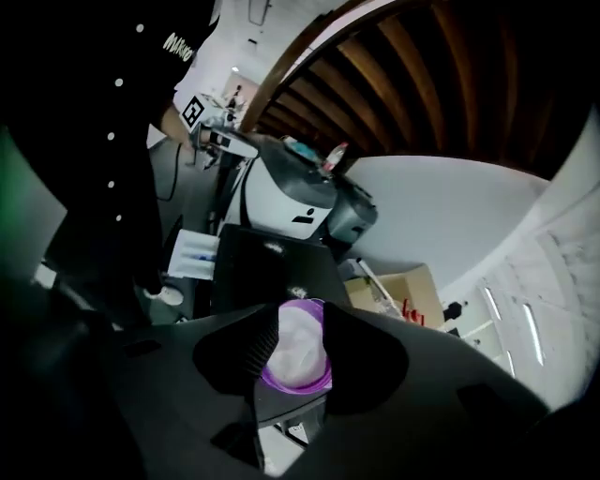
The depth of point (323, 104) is 100.9cm.
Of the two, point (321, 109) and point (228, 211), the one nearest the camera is point (228, 211).
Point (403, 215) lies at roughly 118.9cm from the camera.
